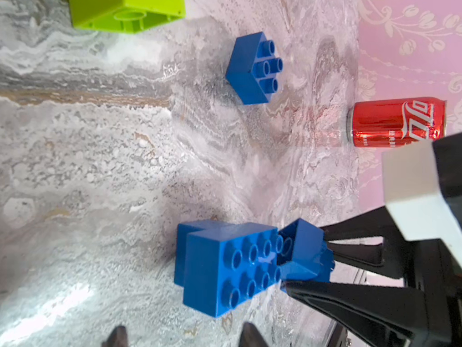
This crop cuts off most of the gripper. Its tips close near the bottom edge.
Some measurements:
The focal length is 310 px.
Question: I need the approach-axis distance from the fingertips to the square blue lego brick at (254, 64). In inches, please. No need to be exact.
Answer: 5 inches

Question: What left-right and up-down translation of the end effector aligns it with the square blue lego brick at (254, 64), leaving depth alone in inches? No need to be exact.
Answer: 2 inches to the right, 2 inches up

